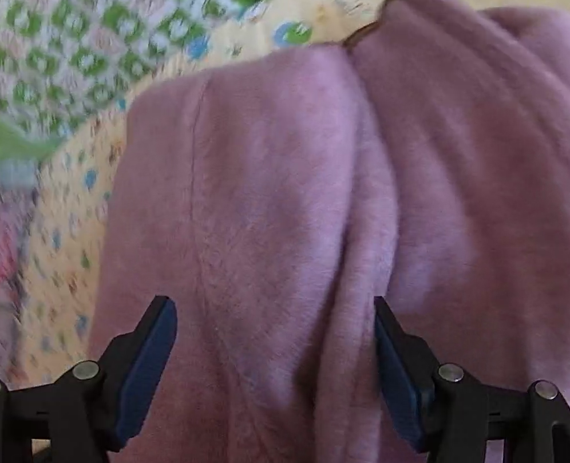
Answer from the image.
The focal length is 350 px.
What distance is there between the spot at (522,169) and the spot at (493,94) in cm? Number only.
3.2
Straight-line distance, the spot at (414,355) to the spot at (22,99) in cm? Number only.
52.0
So how far away from us is the spot at (414,355) in this picture in cm? Number only.
8.5
Which is the more distant of the spot at (522,169) and the spot at (39,257)?
spot at (39,257)
Can you measure the spot at (285,224) to the spot at (39,257) in cm? Number only.
48.9
Is the spot at (510,162) more distant from the camera than 20 centimetres?
no
